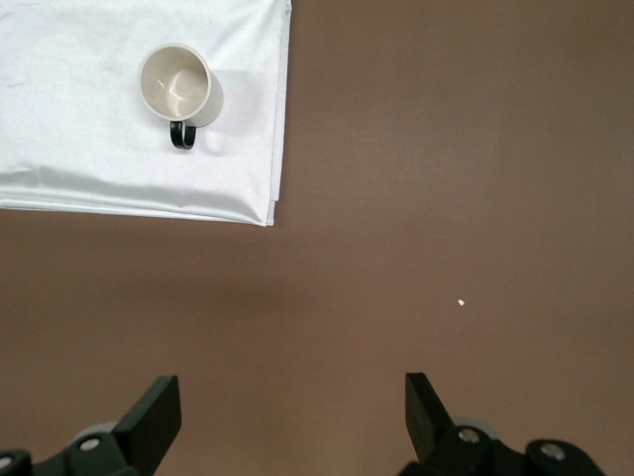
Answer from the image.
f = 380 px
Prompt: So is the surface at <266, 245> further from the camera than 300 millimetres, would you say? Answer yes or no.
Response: yes

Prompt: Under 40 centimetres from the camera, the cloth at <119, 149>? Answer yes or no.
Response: no

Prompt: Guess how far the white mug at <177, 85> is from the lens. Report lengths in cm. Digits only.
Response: 56.5

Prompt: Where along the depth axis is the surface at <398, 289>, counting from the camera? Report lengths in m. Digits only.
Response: 0.601

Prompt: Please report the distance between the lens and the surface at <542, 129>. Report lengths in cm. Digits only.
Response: 57.3

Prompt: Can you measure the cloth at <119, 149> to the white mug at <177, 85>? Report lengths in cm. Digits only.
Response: 13.0

